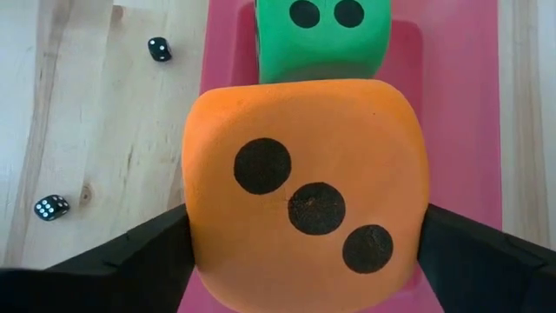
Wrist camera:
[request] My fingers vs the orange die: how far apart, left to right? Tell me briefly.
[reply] It's 0.3 cm left.
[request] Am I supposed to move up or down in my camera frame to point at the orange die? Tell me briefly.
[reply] That's a move up.
